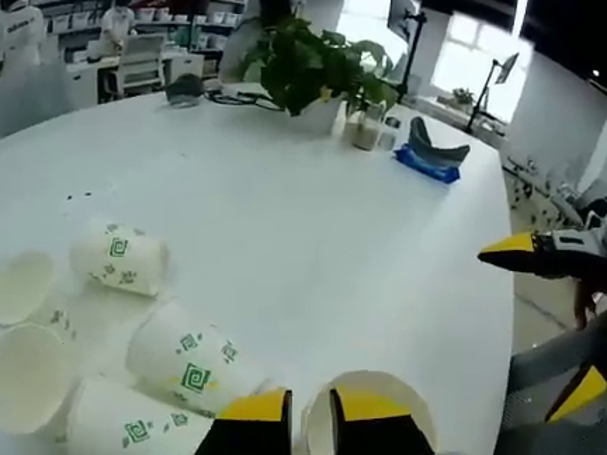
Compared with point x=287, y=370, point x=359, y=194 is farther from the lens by 288 millimeters.
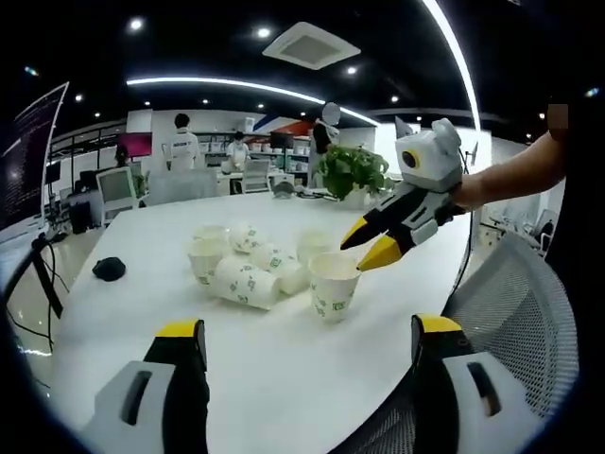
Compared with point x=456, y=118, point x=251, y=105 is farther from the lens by 1168 millimeters.
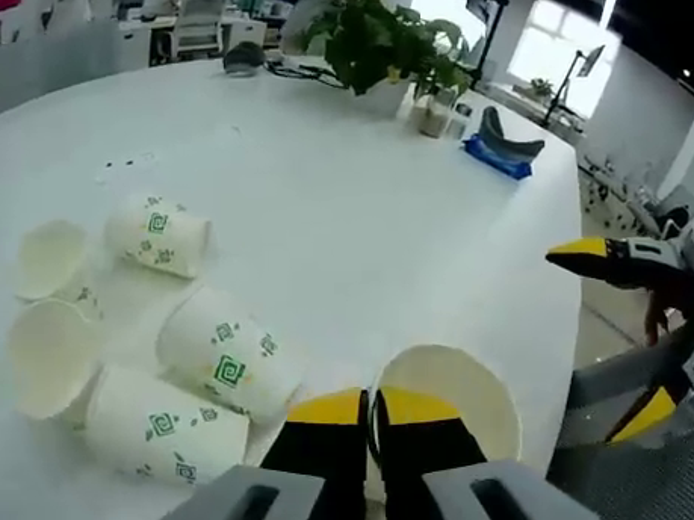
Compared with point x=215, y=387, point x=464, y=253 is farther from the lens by 226 millimeters.
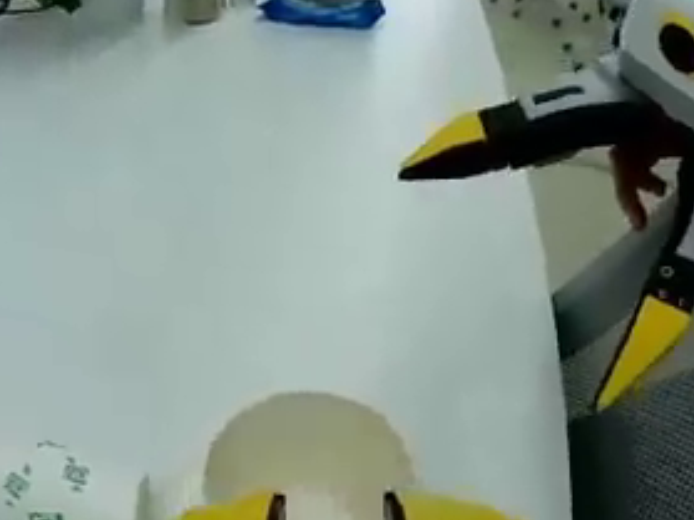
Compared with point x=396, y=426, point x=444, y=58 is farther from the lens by 373 millimeters.
